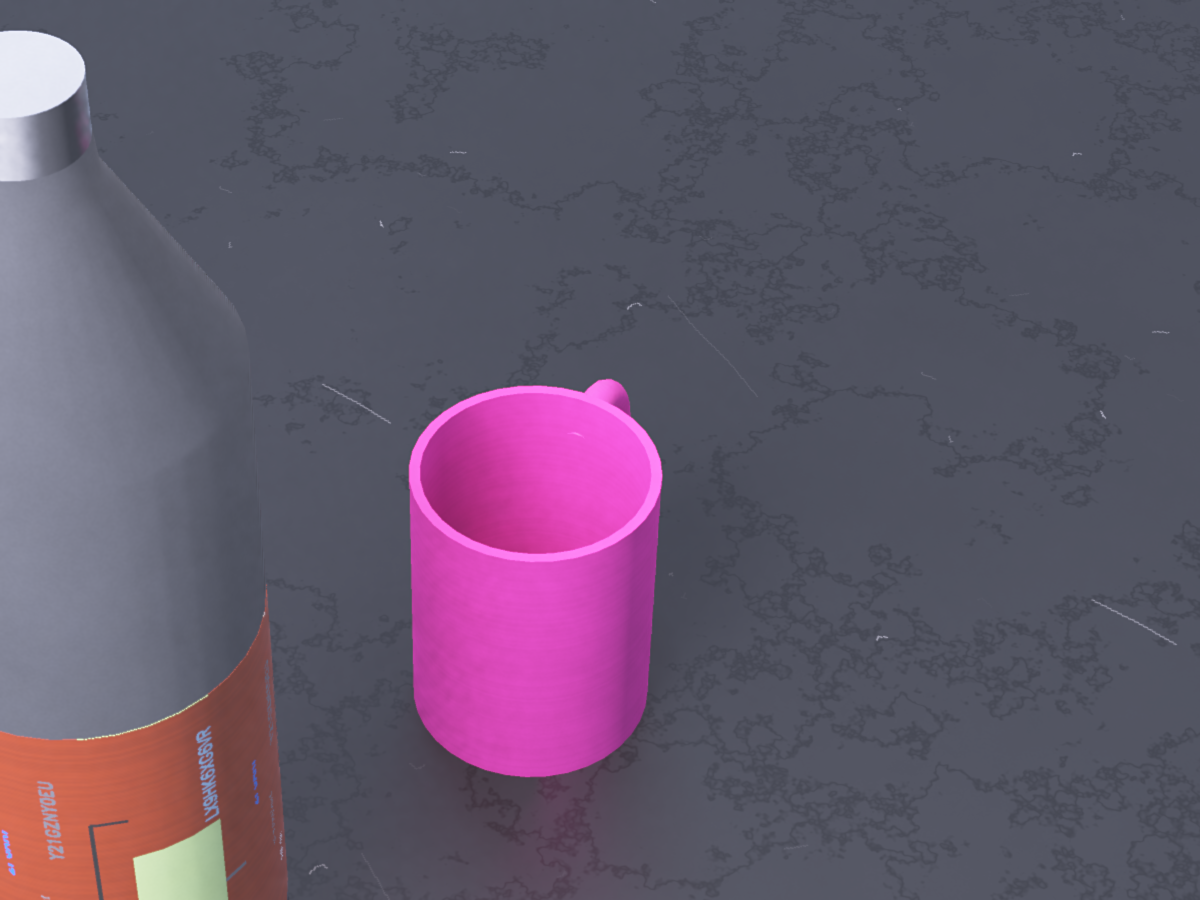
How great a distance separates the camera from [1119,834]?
2.708 feet

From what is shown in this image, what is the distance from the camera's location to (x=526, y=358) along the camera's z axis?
0.971 meters

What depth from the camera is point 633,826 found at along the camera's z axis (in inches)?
32.34

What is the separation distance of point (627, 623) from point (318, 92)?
353 mm

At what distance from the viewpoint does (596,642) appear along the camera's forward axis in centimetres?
80.0

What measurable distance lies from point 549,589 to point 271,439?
0.627ft

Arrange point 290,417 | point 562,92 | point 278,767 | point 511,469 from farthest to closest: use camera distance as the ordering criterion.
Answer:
point 562,92 > point 290,417 > point 511,469 > point 278,767

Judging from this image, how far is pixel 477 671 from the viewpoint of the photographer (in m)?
0.806

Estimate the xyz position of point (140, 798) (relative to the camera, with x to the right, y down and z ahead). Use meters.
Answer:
(-0.109, 0.083, 0.657)

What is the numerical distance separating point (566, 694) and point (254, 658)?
16.5 centimetres

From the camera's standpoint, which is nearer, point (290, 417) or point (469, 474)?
point (469, 474)

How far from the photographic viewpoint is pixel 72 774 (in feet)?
2.119

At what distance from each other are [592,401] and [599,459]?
0.021 meters

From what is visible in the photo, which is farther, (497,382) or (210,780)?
(497,382)

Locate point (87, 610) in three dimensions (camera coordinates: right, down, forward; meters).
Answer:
(-0.113, 0.035, 0.609)

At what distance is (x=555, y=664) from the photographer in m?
0.800

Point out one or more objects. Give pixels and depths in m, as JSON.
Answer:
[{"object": "mug", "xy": [533, 621], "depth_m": 0.786}]

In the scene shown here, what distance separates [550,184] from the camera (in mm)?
1043
